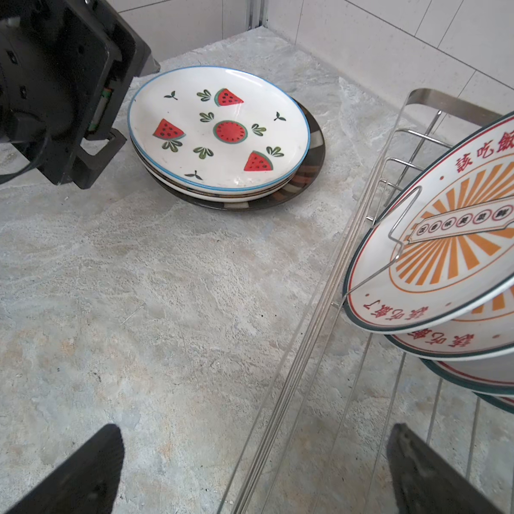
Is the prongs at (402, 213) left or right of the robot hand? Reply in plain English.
The prongs at (402, 213)? right.
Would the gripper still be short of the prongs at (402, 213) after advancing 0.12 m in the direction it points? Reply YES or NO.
YES
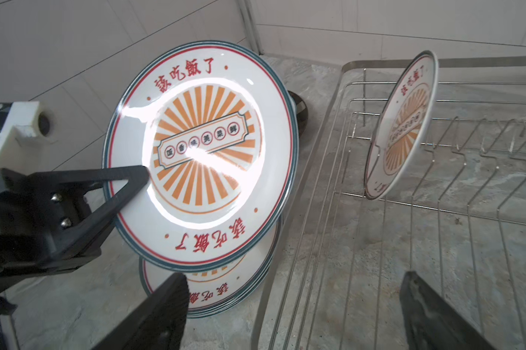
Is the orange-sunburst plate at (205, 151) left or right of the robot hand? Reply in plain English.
The orange-sunburst plate at (205, 151)? left.
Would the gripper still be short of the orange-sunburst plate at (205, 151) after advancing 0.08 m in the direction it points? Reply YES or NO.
YES
